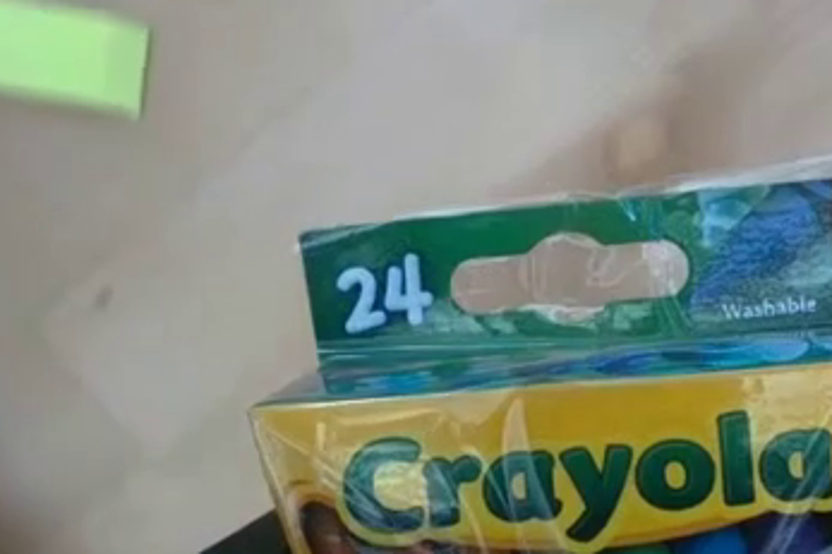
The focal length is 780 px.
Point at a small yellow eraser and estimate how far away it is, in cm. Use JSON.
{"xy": [10, 44], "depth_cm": 18.4}
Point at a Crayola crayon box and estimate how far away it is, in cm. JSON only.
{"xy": [600, 454], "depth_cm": 7.8}
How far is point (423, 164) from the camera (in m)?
0.196
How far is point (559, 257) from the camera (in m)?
0.103
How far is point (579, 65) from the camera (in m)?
0.192
